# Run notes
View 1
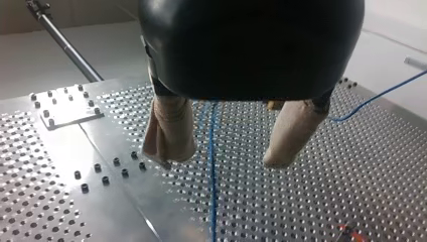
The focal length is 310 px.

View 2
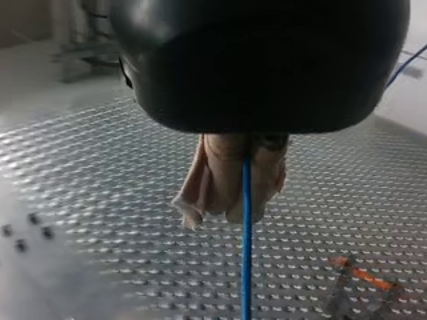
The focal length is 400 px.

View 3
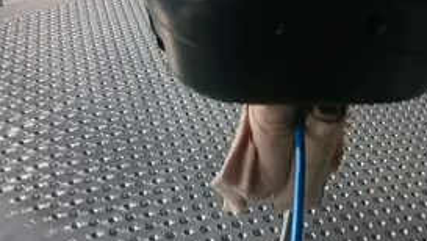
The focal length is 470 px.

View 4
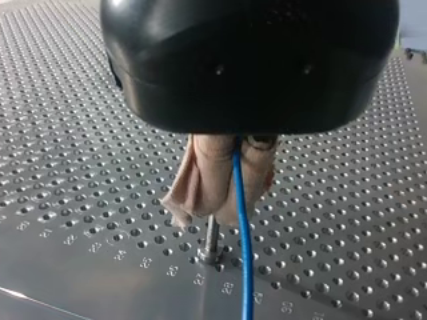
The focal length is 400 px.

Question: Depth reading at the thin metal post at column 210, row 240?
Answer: 0.28 m

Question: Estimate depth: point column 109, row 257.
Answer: 0.28 m

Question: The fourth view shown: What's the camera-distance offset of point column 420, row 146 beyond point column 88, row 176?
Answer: 0.10 m

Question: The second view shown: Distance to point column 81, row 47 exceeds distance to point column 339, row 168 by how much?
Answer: 1.68 m

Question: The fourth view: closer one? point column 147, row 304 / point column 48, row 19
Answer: point column 147, row 304

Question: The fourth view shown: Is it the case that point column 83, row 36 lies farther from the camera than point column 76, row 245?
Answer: yes

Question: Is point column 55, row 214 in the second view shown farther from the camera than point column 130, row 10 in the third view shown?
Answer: no

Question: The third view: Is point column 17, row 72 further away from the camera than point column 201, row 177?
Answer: yes

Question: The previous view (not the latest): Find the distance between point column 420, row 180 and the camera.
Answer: 0.47 m

